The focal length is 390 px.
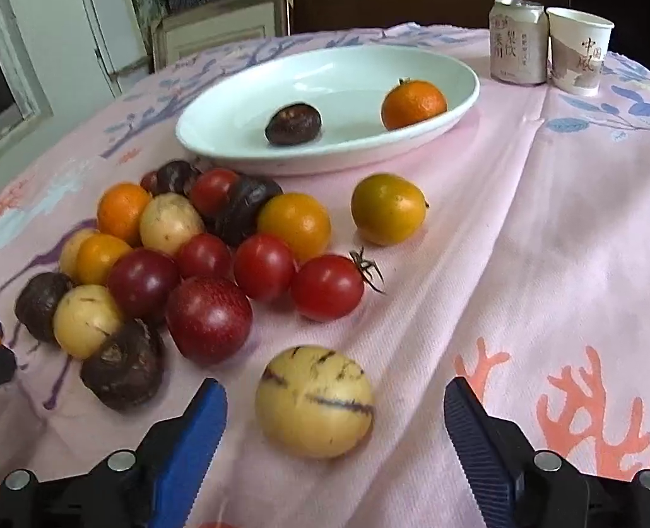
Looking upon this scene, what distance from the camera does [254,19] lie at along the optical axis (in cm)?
113.3

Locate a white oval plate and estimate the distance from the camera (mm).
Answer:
(335,76), 386 mm

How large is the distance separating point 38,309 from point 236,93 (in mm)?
285

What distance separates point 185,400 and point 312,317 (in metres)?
0.068

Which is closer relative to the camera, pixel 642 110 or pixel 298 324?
pixel 298 324

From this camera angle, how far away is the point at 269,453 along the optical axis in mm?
131

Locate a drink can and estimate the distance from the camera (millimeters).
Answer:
(519,41), 308 millimeters

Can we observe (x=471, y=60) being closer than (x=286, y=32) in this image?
Yes

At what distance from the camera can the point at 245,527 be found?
11.1 centimetres

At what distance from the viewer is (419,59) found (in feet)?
1.135

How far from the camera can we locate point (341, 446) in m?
0.117

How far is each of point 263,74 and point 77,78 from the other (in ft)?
4.190

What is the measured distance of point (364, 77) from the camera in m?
0.373

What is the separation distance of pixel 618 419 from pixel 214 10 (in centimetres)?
155.4

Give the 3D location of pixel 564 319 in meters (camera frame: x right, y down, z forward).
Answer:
(0.103, 0.023, 0.144)

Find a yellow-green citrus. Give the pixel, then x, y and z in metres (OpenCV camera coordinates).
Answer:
(389,216), at (0.031, -0.023, 0.186)

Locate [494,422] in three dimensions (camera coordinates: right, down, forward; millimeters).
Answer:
(41, 38, 82)

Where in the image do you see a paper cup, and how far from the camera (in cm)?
(579, 50), 27.5 cm

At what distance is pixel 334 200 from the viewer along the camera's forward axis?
0.238 meters

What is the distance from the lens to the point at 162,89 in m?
0.552

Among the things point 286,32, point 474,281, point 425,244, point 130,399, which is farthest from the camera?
point 286,32

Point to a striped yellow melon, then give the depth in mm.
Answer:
[314, 402], 116 mm
